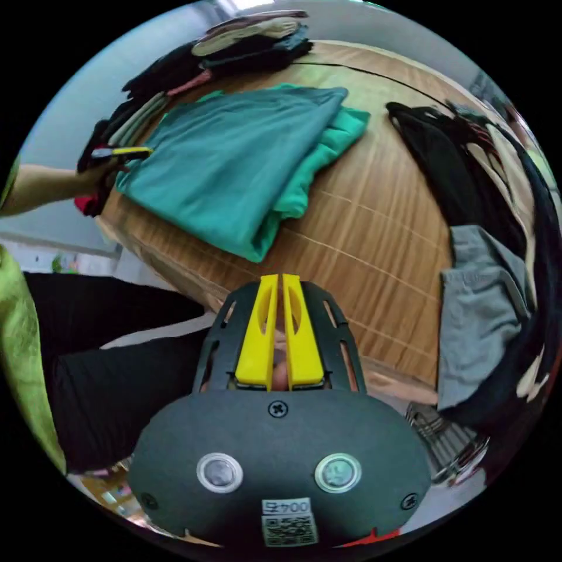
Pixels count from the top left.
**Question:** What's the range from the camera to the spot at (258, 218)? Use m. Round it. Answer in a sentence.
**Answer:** The distance from the camera to the spot at (258, 218) is 0.16 meters.

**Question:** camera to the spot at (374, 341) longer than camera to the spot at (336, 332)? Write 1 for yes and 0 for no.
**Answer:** 1

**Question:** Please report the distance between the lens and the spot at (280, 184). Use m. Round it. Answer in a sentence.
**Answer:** In this image, the depth of the spot at (280, 184) is roughly 0.16 meters.

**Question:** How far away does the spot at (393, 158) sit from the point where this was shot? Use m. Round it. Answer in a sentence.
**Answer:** The spot at (393, 158) is at a depth of 0.17 meters.

